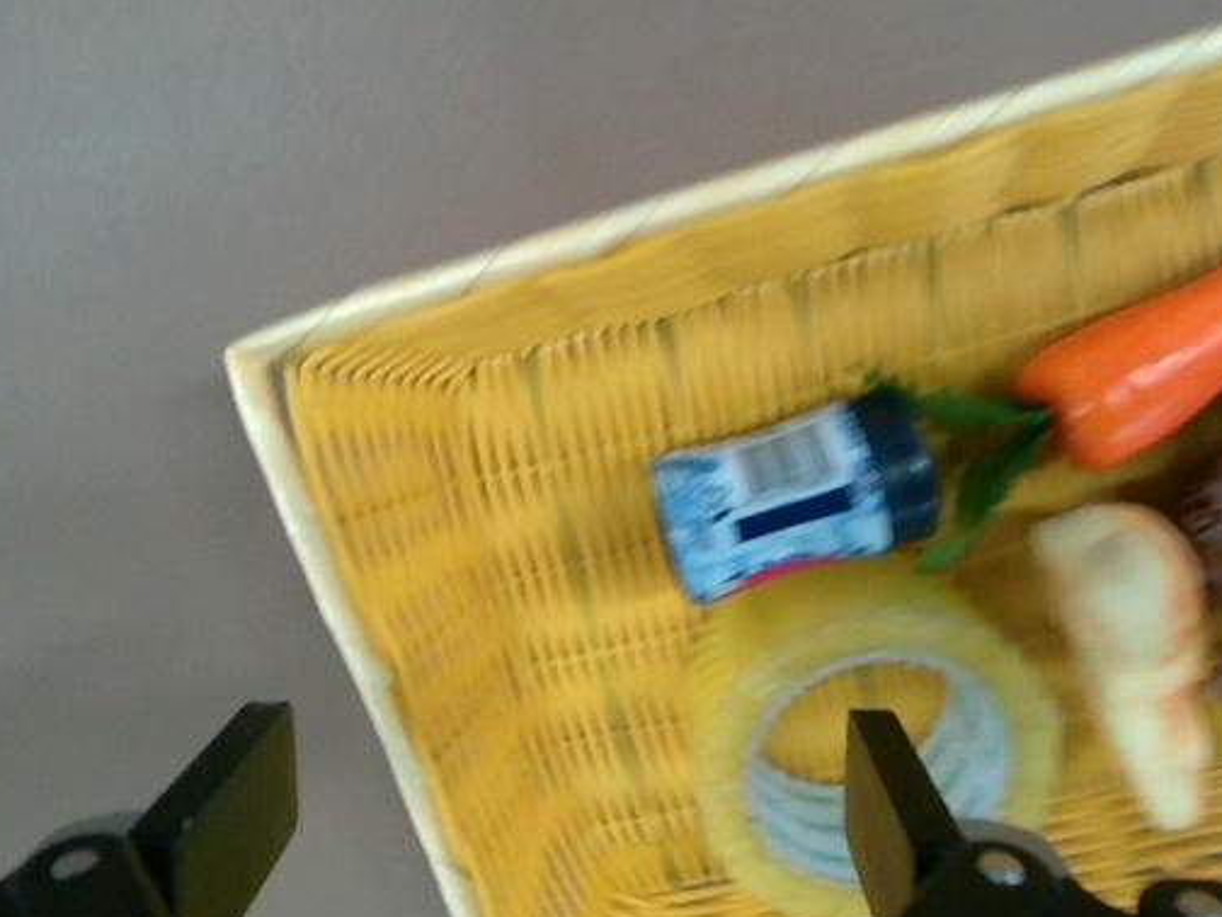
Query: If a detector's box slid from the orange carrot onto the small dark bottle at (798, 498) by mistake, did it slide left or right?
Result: Left.
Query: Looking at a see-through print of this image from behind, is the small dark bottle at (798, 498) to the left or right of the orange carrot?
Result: Right.
